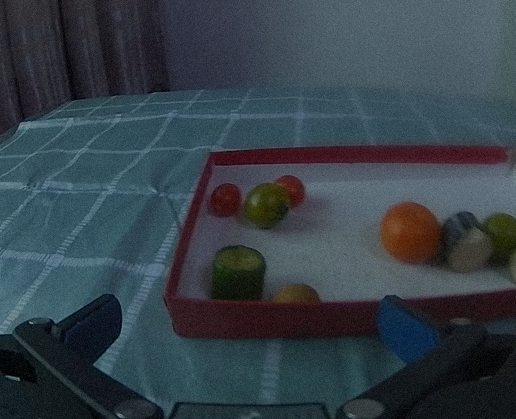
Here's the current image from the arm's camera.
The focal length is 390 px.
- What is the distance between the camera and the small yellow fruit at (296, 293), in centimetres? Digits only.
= 20.7
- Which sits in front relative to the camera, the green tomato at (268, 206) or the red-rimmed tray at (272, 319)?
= red-rimmed tray
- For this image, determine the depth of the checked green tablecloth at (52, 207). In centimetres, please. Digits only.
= 34.4
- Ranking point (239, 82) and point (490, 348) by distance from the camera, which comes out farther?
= point (239, 82)
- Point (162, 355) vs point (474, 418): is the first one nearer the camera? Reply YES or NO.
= NO
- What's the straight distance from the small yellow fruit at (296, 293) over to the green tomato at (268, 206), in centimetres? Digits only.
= 9.2
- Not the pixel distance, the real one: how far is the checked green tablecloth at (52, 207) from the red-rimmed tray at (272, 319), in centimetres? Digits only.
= 26.2
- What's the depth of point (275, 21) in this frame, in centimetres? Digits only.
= 112.3
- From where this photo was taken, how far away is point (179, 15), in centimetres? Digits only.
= 121.0
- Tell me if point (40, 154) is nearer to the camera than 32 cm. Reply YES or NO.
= NO
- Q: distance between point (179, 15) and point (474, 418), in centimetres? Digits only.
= 139.1
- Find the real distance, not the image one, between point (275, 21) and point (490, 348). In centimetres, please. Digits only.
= 121.5
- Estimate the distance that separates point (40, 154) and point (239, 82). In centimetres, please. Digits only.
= 91.7
